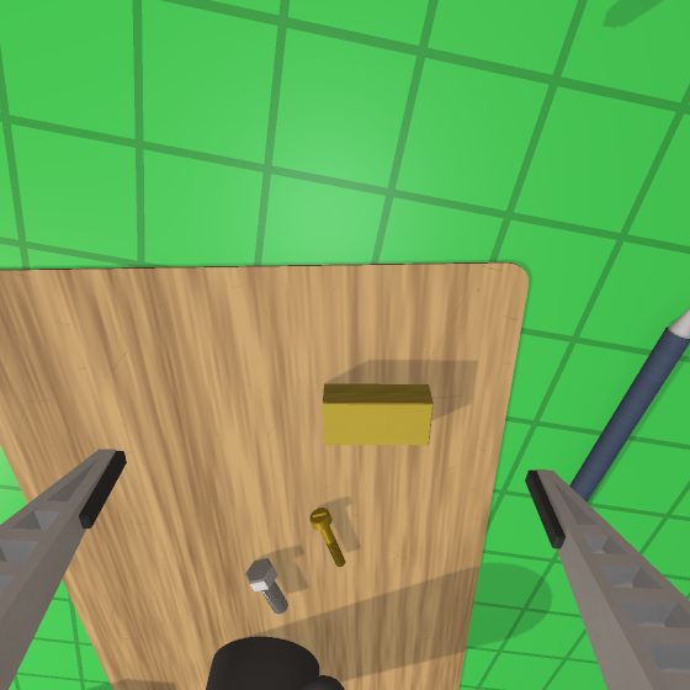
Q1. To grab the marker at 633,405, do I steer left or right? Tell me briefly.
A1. Should be right.

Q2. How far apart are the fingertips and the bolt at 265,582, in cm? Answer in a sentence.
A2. The bolt at 265,582 is 19.9 centimeters away.

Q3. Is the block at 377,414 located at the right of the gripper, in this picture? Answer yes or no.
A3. yes

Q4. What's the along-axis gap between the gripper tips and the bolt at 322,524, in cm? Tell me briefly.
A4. Roughly 9.0 centimeters ahead of the tips.

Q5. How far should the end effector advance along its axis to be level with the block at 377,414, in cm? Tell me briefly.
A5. Around 8.7 centimeters to go.

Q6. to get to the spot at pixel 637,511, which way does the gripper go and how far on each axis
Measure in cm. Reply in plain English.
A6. 16.9 centimeters right, 13.4 centimeters down and 10.2 centimeters forward in the gripper frame.

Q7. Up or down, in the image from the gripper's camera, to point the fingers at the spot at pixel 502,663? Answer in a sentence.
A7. Nudge it down.

